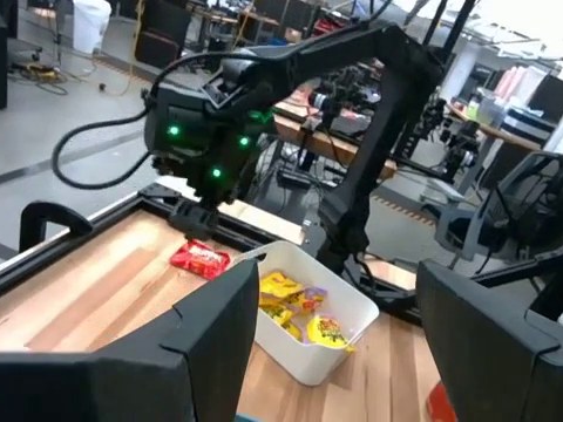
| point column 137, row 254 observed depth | 2 ft |
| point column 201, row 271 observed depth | 2 ft |
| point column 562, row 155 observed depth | 6 ft |
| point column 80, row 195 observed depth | 8 ft |
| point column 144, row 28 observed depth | 17 ft |
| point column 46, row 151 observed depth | 9 ft |
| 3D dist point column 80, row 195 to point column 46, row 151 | 2 ft |
